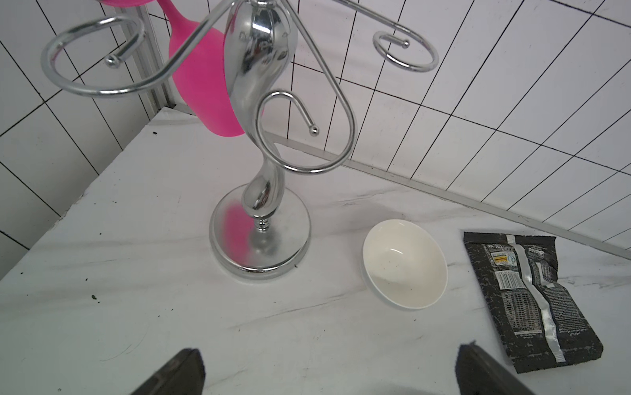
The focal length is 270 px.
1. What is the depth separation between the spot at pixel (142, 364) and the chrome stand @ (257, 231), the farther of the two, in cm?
9.5 centimetres
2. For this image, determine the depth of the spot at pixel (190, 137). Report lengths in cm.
48.3 centimetres
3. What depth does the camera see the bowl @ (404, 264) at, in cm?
39.2 centimetres
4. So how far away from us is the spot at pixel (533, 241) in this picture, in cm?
45.3 centimetres
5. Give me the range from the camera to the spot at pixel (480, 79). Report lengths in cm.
38.0 centimetres
